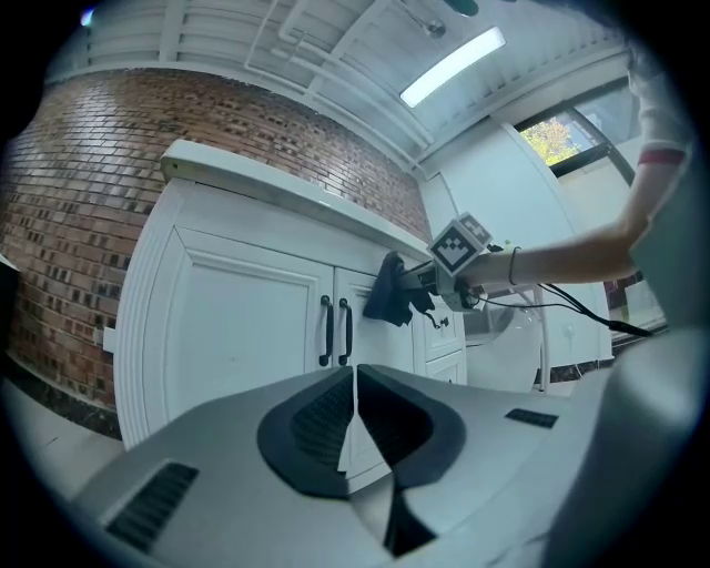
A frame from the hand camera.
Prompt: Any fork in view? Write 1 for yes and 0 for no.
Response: 0

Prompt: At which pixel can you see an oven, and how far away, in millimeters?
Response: There isn't an oven in this view.

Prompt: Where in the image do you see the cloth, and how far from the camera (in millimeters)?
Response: (392, 292), 349 millimetres

